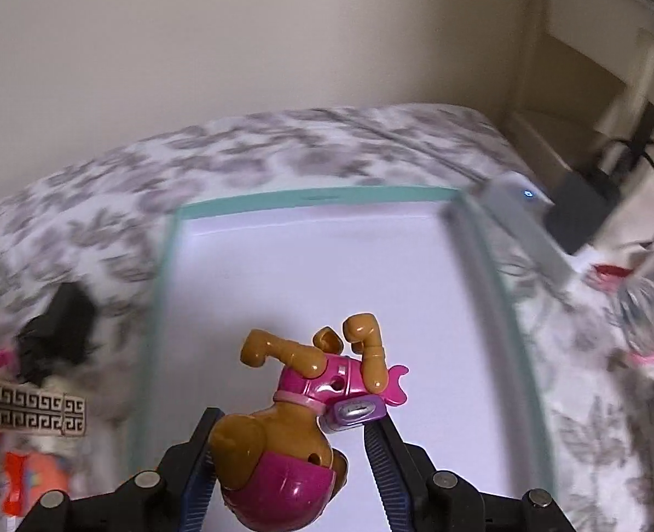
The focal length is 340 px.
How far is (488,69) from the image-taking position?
40.5cm

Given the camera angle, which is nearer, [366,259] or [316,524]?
[316,524]

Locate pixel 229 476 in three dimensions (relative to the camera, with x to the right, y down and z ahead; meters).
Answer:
(-0.026, 0.056, 0.075)

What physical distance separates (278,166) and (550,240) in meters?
0.26

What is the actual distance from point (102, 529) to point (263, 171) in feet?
1.03

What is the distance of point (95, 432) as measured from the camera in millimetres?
165

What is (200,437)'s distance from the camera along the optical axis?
84 millimetres

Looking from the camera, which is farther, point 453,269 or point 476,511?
point 453,269

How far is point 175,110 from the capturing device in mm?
390

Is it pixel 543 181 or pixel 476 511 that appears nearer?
pixel 476 511

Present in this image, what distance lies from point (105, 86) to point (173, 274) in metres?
0.33

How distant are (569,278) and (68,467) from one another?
40.4 centimetres

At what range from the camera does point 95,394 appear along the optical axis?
18.2cm

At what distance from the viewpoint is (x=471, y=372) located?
0.19m

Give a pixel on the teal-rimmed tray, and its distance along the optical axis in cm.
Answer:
(313,198), 25.9 cm

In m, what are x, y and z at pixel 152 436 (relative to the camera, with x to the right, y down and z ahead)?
(-0.107, 0.102, 0.167)

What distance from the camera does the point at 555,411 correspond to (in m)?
0.17

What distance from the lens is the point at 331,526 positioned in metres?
0.14
